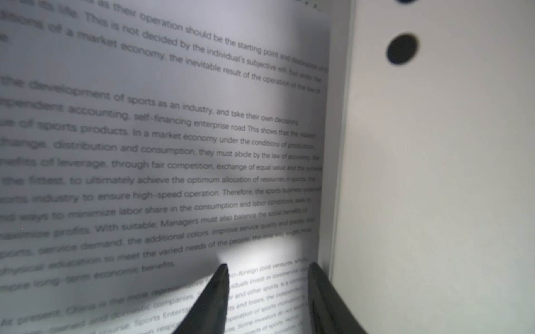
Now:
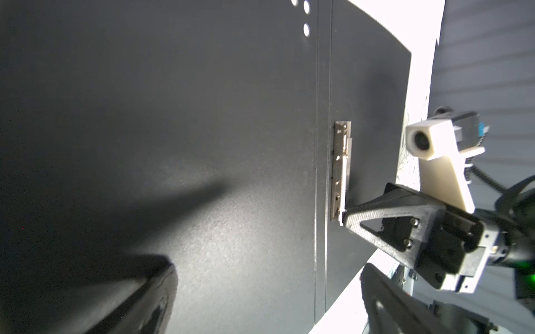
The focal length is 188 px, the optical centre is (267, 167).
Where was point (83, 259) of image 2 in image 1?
moved
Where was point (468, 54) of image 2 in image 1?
out of view
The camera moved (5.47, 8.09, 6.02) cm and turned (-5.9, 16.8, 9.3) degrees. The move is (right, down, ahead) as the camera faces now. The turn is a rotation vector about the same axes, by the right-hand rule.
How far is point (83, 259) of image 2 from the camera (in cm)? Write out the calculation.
Same point in image 1: it moved, so can't triangulate
Estimated depth: about 7.1 cm
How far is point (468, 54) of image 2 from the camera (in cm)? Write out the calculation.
Same point in image 1: out of view, so can't triangulate
Estimated depth: about 47.8 cm
